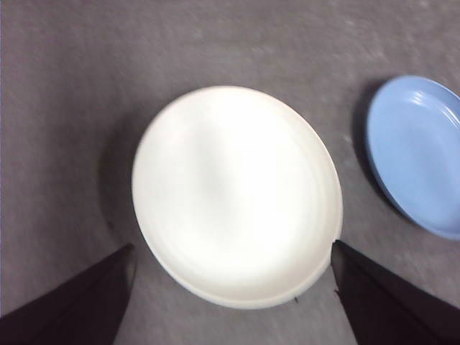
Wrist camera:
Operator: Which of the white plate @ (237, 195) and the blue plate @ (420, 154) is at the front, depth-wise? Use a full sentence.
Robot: Of the white plate @ (237, 195) and the blue plate @ (420, 154), nearest the camera position is the white plate.
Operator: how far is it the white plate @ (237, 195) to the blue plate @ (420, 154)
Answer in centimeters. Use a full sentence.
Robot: The estimated distance from the blue plate @ (420, 154) to the white plate @ (237, 195) is 25.0 cm.
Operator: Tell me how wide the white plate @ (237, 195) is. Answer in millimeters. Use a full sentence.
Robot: The estimated width of the white plate @ (237, 195) is 202 mm.
